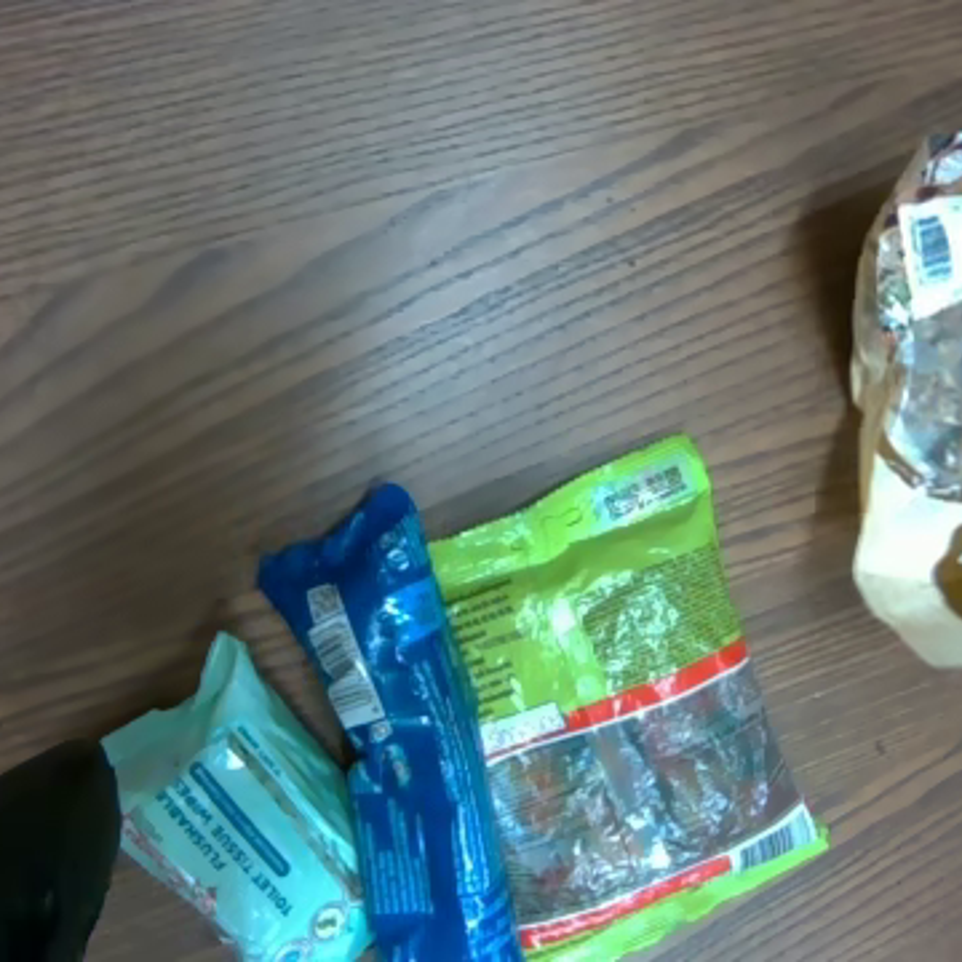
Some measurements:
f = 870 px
Relative to my fingertips, how far to the side is the barcode at <952, 247>, in m?
right 0.138 m

Up or down in my own frame, to aim at the barcode at <952, 247>?
up

